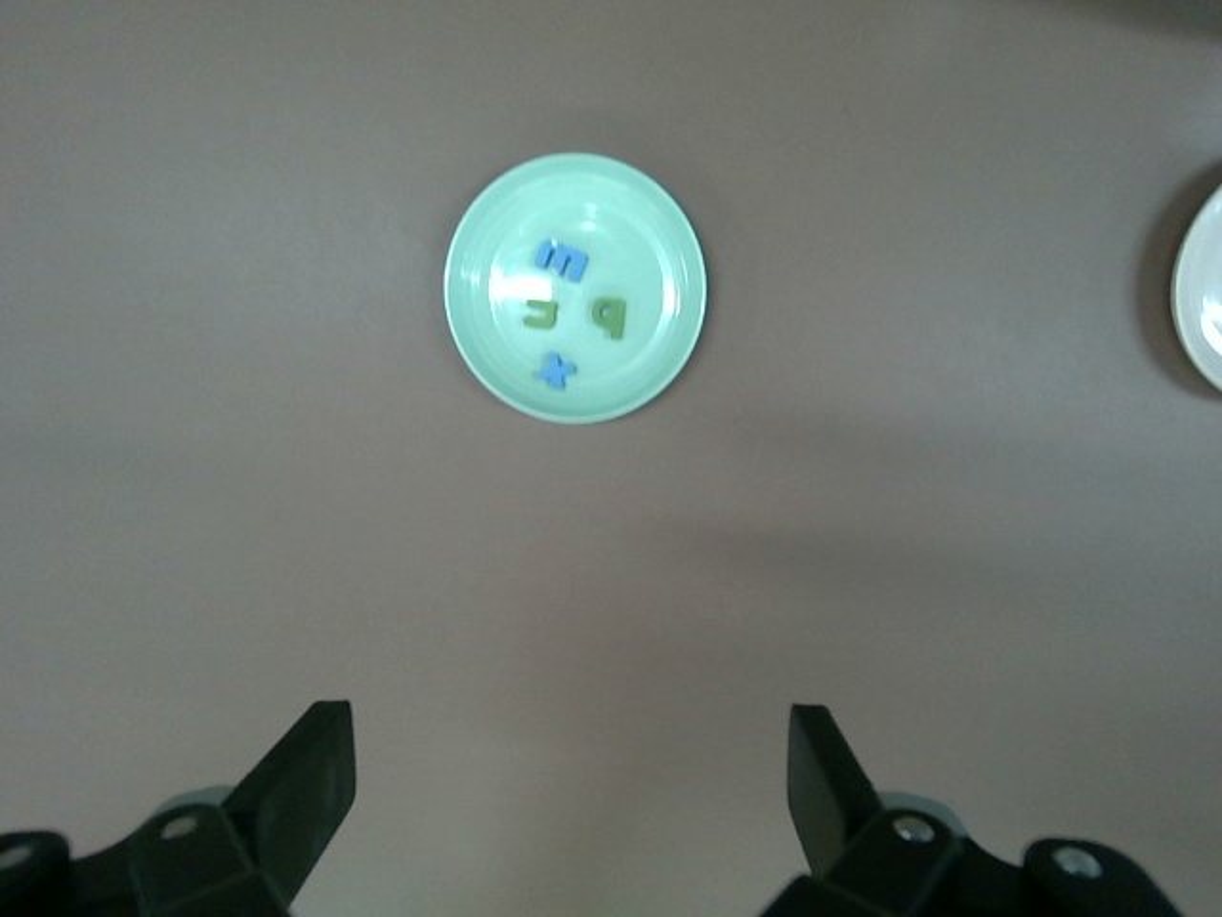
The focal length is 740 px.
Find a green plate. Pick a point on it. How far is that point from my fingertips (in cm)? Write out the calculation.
Where the fingertips would meet: at (570, 746), depth ≈ 16.4 cm
Green plate: at (480, 230), depth ≈ 56.6 cm
Ahead = object depth - fingertip depth = 56.6 - 16.4 = 40.2 cm
Right of the fingertips ≈ -9.5 cm
Down from the fingertips ≈ -24.4 cm
Total distance = √(ahead² + right² + down²) = √(40.2² + (-9.5)² + (-24.4)²) = 48.0 cm
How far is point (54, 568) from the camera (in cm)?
62.7
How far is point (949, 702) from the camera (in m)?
0.648
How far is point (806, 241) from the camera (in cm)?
58.4
